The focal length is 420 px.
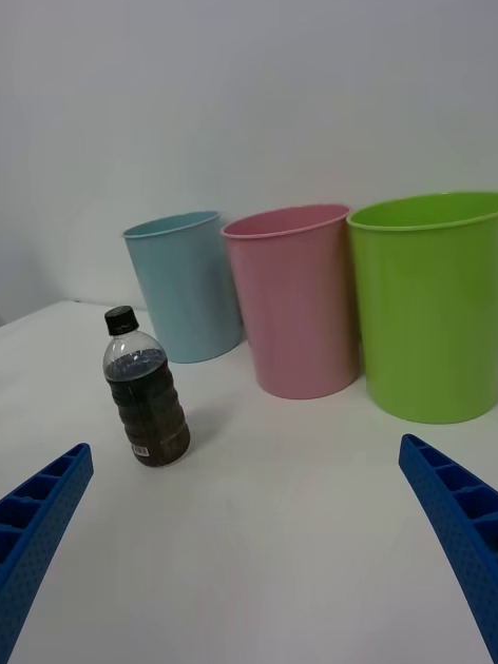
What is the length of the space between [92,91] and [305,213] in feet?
1.646

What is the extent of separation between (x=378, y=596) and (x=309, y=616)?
0.172 feet

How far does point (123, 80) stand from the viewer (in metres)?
0.712

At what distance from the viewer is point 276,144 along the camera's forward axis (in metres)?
0.609

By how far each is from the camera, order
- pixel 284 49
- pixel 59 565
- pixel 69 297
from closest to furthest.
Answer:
pixel 59 565 < pixel 284 49 < pixel 69 297

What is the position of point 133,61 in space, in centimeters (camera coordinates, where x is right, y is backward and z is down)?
(-19.3, -68.4, -45.2)

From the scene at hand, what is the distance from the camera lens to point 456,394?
43.3cm

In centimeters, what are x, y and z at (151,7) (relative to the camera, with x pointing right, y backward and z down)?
(-14.9, -62.7, -49.7)

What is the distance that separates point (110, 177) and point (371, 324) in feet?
2.104

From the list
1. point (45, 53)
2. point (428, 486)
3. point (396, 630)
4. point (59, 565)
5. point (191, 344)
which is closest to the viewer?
point (428, 486)

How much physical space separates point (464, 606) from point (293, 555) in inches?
4.96

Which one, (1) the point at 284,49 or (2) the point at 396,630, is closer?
(2) the point at 396,630

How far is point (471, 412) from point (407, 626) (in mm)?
239

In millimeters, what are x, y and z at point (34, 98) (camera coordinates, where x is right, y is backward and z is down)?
(-452, -860, -493)

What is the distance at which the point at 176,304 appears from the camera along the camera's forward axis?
644mm

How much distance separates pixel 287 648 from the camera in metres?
0.280

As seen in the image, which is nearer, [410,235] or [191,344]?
[410,235]

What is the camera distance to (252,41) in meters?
0.565

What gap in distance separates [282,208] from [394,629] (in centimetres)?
54.6

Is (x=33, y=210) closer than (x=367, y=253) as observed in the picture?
No

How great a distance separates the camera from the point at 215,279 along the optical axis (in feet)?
2.163

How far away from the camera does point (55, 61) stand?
78.1cm

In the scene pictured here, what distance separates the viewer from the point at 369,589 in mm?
306
